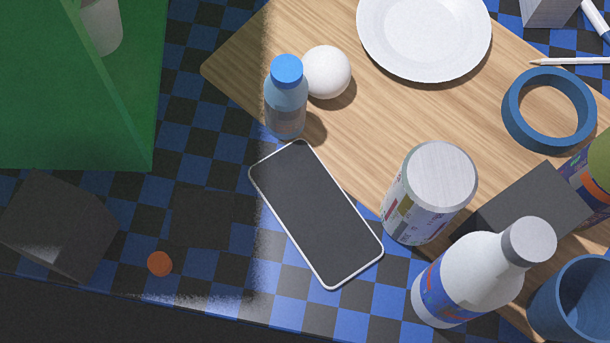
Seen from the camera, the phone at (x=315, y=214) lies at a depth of 24 inches.
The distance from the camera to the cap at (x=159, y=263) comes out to 23 inches.
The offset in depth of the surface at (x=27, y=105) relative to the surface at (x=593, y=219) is -4 inches.
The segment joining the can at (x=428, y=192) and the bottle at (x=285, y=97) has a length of 6 inches.
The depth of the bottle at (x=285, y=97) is 23 inches.
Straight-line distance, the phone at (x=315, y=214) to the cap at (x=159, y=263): 6 inches.
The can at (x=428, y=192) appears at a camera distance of 20 inches.
